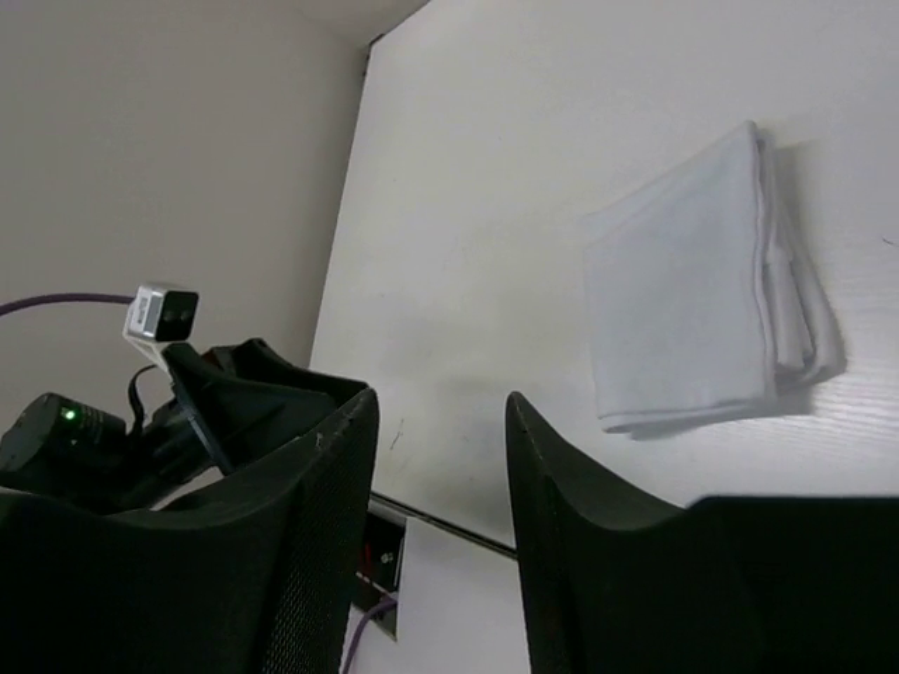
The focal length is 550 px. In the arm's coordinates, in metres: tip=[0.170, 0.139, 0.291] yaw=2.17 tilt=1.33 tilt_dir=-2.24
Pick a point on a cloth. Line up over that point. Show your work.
Cloth: pixel (712, 322)
Where the gripper would land: (819, 462)
Offset right in the image ≈ -0.046 m
Offset up in the image ≈ 0.096 m
Image right, in the arm's axes = (cos(yaw), sin(yaw)) = (cos(2.17), sin(2.17)) = (-0.564, 0.826)
Image up, in the arm's axes = (-sin(yaw), cos(yaw)) = (-0.826, -0.564)
Move = offset right × image right + offset up × image up = -0.046 × (-0.564, 0.826) + 0.096 × (-0.826, -0.564) = (-0.053, -0.092) m
New position = tip + move = (0.170, 0.139) + (-0.053, -0.092) = (0.117, 0.047) m
Distance to move = √((-0.053)² + (-0.092)²) = 0.106 m
Lined up before moving (within 0.02 m)? 0.106 ≥ 0.02, so no
